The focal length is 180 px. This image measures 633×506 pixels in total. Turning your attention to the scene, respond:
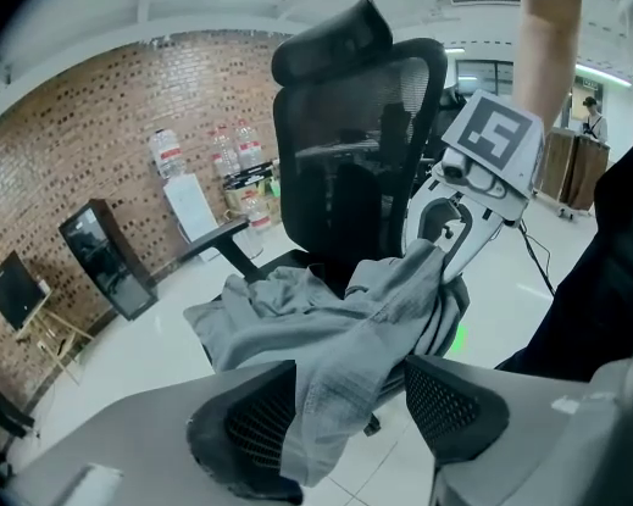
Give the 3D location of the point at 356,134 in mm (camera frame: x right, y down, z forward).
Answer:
(82, -265, 367)

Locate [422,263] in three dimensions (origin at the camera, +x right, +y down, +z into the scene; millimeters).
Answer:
(114, 11, 178)

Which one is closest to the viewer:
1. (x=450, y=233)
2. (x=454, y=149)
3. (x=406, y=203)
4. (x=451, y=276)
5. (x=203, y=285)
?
(x=454, y=149)

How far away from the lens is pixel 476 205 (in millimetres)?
140

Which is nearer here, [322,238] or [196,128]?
[322,238]

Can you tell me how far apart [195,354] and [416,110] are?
1.463 metres

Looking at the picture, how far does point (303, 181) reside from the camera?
53.9 centimetres

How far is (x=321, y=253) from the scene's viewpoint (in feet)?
2.002

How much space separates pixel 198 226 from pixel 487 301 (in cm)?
237.1

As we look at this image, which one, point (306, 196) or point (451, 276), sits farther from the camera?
point (306, 196)

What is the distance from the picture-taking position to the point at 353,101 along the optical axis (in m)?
0.342

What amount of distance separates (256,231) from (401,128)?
5.604 feet

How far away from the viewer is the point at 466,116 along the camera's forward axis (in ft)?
0.372

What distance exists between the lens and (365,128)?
347 mm

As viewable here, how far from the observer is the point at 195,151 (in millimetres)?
1681

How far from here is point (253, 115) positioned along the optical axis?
6.313 ft

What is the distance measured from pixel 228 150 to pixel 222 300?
182.3 centimetres

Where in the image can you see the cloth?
(340,342)
